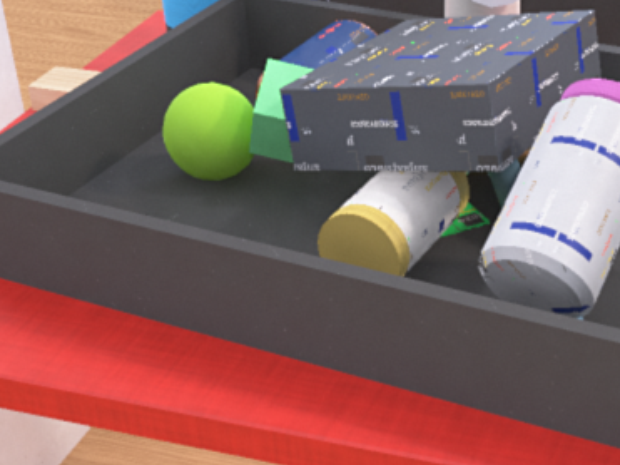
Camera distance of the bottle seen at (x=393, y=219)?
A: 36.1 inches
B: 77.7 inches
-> A: 36.1 inches
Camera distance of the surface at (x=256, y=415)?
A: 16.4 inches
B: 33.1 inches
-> B: 33.1 inches
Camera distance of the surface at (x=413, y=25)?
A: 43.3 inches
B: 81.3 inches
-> A: 43.3 inches
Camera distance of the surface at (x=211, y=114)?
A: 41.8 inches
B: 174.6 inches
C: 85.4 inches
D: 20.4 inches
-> A: 41.8 inches
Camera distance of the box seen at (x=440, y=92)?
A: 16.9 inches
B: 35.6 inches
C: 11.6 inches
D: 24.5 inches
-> B: 35.6 inches
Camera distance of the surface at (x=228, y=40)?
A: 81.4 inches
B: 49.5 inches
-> B: 49.5 inches
